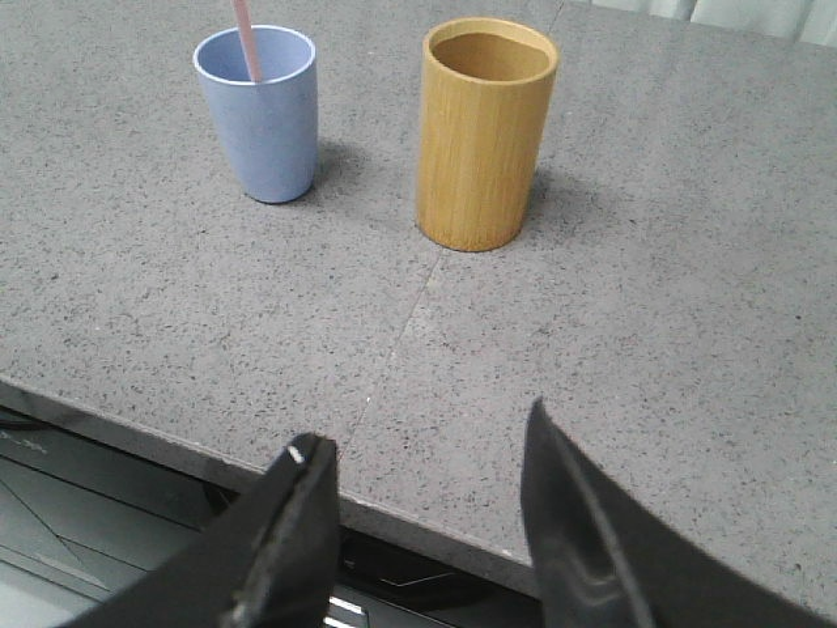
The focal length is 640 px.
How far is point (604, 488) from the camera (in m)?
0.088
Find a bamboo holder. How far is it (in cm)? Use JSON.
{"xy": [489, 68], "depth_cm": 43.0}
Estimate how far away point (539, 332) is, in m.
0.410
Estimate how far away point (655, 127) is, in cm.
57.1
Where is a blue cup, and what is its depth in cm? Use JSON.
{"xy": [266, 121], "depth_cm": 41.9}
